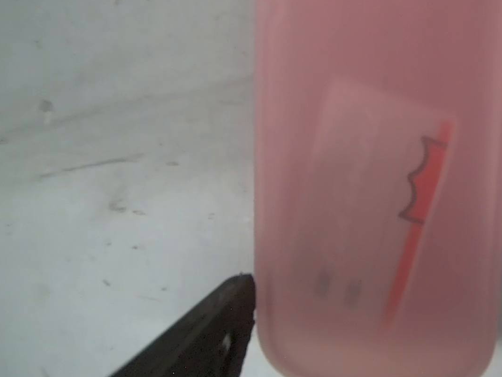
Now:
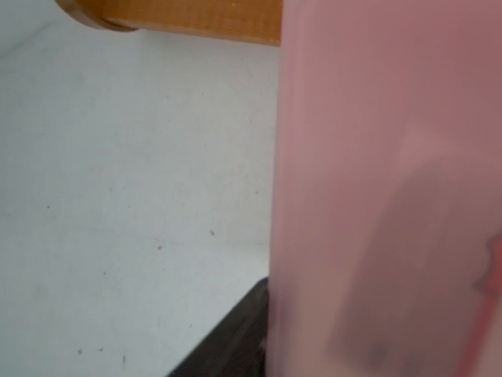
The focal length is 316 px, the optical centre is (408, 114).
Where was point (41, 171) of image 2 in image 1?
out of view
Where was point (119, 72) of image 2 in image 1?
out of view
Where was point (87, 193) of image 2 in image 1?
out of view
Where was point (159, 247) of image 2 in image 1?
out of view
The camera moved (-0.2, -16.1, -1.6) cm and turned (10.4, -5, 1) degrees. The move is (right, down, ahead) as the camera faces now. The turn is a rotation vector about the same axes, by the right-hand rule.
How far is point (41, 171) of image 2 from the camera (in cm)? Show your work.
Same point in image 1: out of view, so can't triangulate
Estimated depth ≈ 16.1 cm
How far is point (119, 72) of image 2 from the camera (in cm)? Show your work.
Same point in image 1: out of view, so can't triangulate
Estimated depth ≈ 16.2 cm
